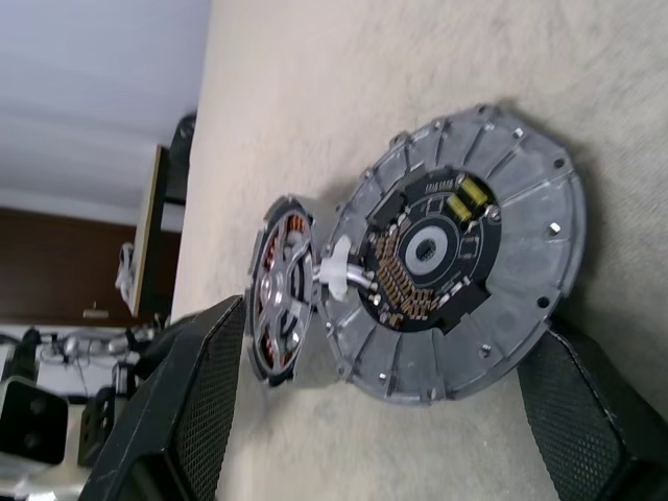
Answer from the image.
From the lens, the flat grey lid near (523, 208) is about 0.093 m away.
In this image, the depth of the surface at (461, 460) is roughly 0.114 m.
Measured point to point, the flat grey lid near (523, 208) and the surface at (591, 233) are 0.016 m apart.
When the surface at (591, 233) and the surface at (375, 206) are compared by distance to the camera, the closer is the surface at (591, 233).
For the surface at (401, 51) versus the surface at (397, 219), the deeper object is the surface at (401, 51).
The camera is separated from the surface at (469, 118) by 0.110 m.
